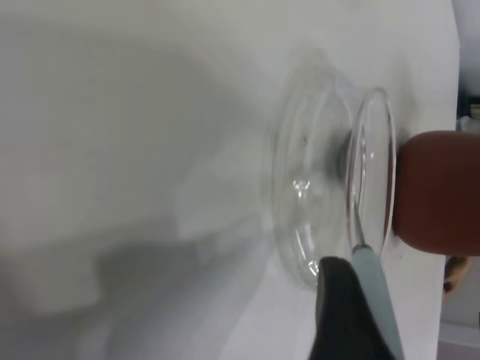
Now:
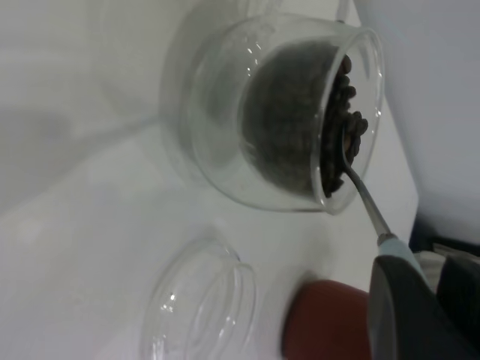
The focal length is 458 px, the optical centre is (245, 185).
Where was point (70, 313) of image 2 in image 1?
[187, 170]
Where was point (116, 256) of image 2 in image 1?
[226, 75]
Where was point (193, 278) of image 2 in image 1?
[312, 124]
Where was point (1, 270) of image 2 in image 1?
[58, 72]
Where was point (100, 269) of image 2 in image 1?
[210, 95]
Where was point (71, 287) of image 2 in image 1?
[179, 123]
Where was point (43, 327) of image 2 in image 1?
[156, 193]
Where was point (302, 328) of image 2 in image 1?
[418, 188]
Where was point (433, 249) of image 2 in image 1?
[470, 112]
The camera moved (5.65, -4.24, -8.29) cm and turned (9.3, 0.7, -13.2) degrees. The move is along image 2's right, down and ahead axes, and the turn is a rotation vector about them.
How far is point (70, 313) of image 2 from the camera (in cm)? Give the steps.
Match in image 1: (187, 170)
Lens distortion: small
Without the rotation = (187, 170) rotated by (-9.3, -0.7, 13.2) degrees = (177, 230)
Shift in x = 177 - 70 = 107 px
Pixels from centre = 177 - 245 = -68 px
Depth = (focal length × move right - pixels from centre × move ahead) / shift = (458 × 5.65 - (-68) × (-8.29)) / 107 = (2587.7 - 563.72) / 107 = 2023.98 / 107 = 18.9 cm
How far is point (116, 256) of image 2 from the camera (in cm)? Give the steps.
Match in image 1: (226, 75)
Lens distortion: small
Without the rotation = (226, 75) rotated by (-9.3, -0.7, 13.2) degrees = (238, 149)
Shift in x = 238 - 116 = 122 px
Pixels from centre = 238 - 245 = -7 px
Depth = (focal length × move right - pixels from centre × move ahead) / shift = (458 × 5.65 - (-7) × (-8.29)) / 122 = (2587.7 - 58.03) / 122 = 2529.67 / 122 = 20.7 cm
